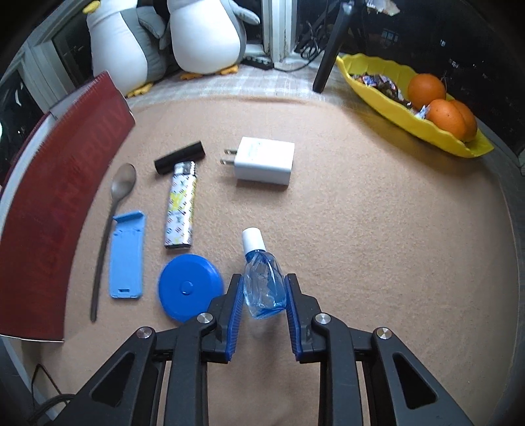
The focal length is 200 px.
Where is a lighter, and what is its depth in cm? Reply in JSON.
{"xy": [179, 223], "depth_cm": 15.2}
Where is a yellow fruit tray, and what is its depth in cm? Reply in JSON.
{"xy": [350, 64], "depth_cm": 21.0}
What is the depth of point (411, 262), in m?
0.143
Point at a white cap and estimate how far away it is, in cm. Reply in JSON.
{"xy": [252, 237], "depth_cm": 13.0}
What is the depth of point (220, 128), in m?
0.207
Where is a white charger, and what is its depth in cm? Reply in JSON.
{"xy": [261, 160], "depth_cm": 15.7}
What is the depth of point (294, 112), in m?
0.215
